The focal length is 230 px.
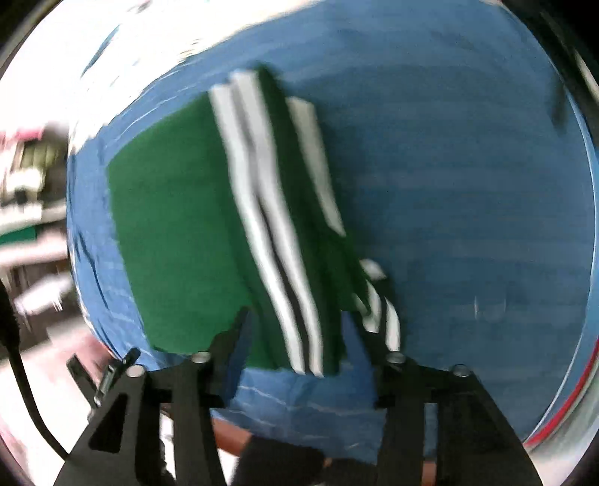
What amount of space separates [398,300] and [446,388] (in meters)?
0.094

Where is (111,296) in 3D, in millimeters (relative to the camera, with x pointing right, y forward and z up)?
(-405, 377, -94)

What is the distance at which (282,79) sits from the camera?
0.482 feet

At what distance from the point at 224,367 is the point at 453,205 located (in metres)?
0.148

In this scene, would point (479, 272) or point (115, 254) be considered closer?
point (479, 272)

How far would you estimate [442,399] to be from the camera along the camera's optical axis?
53 mm

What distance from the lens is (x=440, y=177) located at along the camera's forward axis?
11.8cm

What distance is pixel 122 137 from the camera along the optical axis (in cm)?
26.9

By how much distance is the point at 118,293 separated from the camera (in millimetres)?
347

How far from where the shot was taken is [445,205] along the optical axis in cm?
12.0

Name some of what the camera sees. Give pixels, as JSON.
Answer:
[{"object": "green garment", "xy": [175, 224]}]

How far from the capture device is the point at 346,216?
149 millimetres

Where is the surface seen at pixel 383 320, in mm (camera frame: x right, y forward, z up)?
(60, 146, -46)

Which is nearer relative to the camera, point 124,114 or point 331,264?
point 331,264

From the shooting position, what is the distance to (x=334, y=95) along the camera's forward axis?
0.134m

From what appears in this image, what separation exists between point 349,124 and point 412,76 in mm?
64

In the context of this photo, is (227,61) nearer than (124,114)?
Yes

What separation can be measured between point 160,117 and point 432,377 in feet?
1.128
